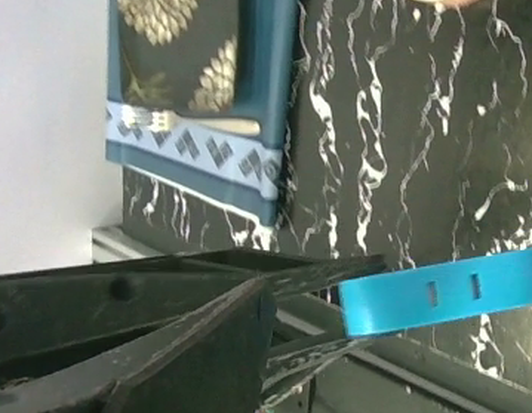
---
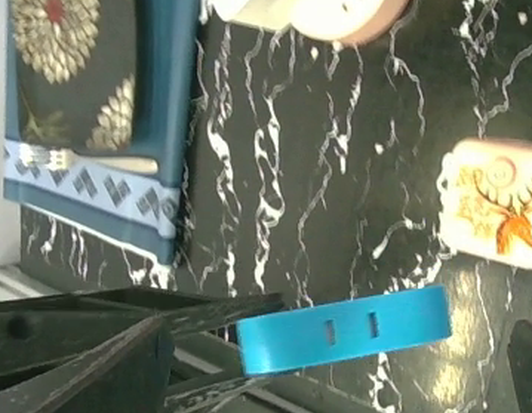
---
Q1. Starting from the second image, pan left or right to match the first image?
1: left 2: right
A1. 1

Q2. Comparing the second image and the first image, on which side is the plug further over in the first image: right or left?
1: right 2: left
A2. 1

